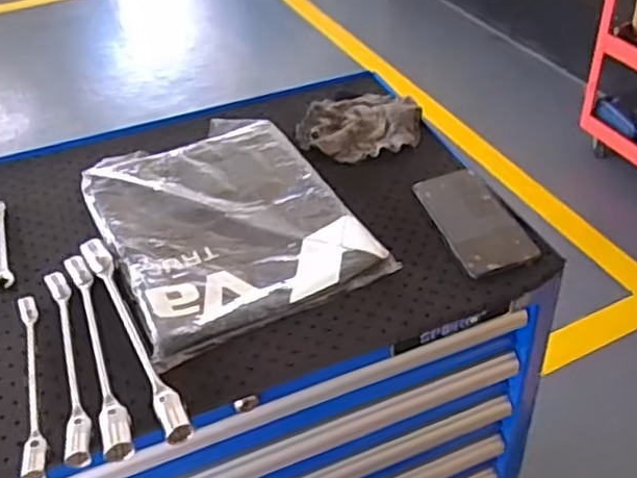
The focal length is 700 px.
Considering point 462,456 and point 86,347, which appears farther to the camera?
point 462,456

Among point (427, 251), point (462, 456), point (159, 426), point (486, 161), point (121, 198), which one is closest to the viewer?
point (159, 426)

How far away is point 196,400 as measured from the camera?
585mm

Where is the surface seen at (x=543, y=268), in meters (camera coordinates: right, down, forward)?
(0.222, 0.029, 0.676)

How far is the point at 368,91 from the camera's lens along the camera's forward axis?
3.163 feet

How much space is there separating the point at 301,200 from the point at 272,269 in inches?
4.07

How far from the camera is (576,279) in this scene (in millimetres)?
2182

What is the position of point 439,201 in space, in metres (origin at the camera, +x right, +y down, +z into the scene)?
(0.135, -0.042, 0.768)

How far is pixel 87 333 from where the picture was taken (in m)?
0.65

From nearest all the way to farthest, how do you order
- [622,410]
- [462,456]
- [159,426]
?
1. [159,426]
2. [462,456]
3. [622,410]

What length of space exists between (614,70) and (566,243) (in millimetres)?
630

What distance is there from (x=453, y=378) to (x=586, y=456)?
4.236 ft

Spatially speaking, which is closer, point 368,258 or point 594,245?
point 368,258

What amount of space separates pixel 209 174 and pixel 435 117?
77.06 inches

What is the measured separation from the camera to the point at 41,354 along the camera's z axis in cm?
63.8

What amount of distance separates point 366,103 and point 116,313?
1.428 feet

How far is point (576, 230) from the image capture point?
6.998 feet

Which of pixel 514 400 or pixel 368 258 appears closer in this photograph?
pixel 368 258

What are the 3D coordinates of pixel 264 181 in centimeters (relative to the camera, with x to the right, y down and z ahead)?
(-6.0, -6.5, 79.8)

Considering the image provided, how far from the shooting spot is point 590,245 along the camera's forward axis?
6.906ft

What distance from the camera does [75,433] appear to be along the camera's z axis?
55.7 cm

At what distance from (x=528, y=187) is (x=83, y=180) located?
1.72m

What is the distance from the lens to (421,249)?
71.9 centimetres
